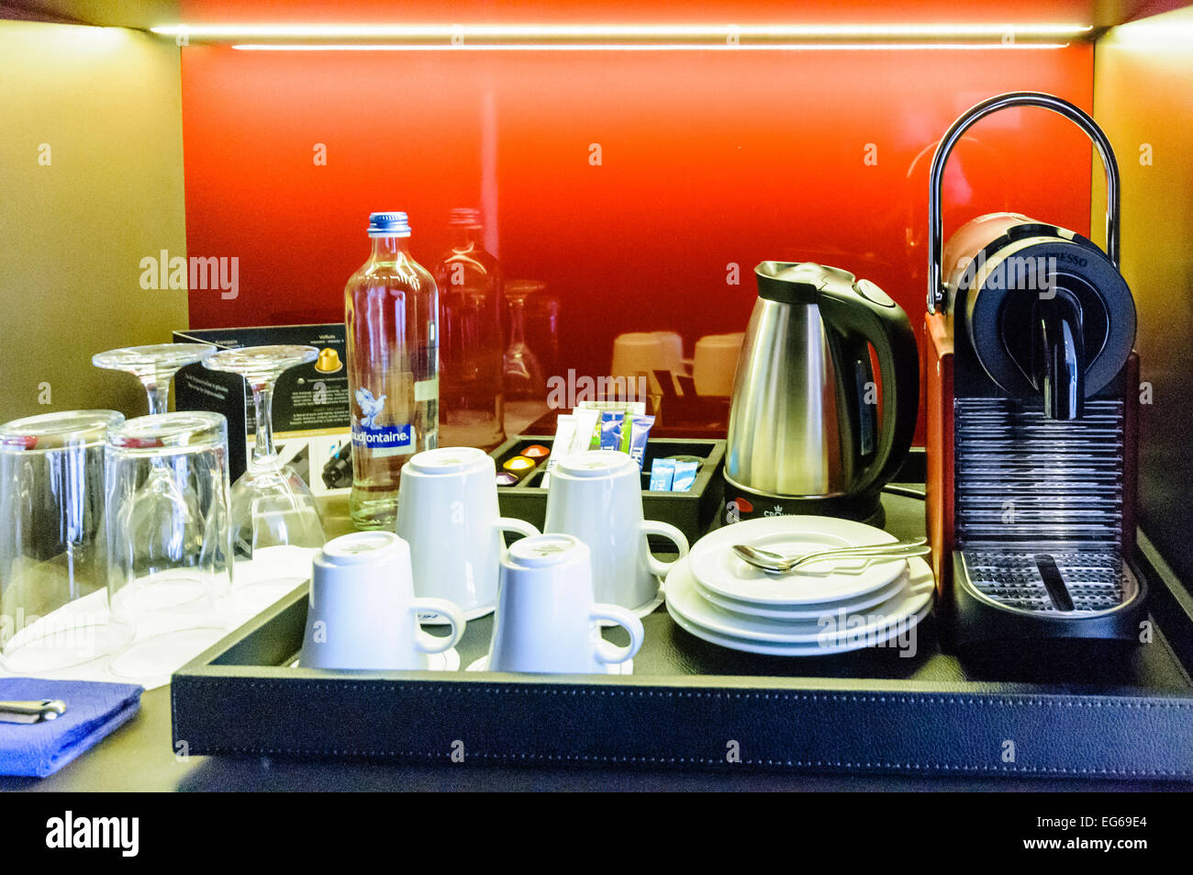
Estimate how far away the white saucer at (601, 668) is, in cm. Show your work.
Opposite edges: (470, 663), (633, 665)
Actual span ≈ 12.9 cm
Span in the image = √((633 − 470)² + (665 − 663)²) = 163 px
Focal length ≈ 1050 px
Depth = focal length × actual span / span in the image = 1050 × 12.9 / 163 = 83.1 cm
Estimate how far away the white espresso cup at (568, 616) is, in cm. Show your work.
Opposite edges: (493, 627), (644, 627)
Actual span ≈ 10.8 cm
Span in the image = 644 − 493 = 151 px
Depth = focal length × actual span / span in the image = 1050 × 10.8 / 151 = 75.1 cm
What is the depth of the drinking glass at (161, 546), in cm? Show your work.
Opposite edges: (157, 413), (165, 681)
Actual span ≈ 24.1 cm
Span in the image = √((165 − 157)² + (681 − 413)²) = 268 px
Depth = focal length × actual span / span in the image = 1050 × 24.1 / 268 = 94.4 cm
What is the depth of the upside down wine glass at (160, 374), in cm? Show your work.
Opposite edges: (95, 354), (212, 353)
Actual span ≈ 11.4 cm
Span in the image = √((212 − 95)² + (354 − 353)²) = 117 px
Depth = focal length × actual span / span in the image = 1050 × 11.4 / 117 = 102.3 cm
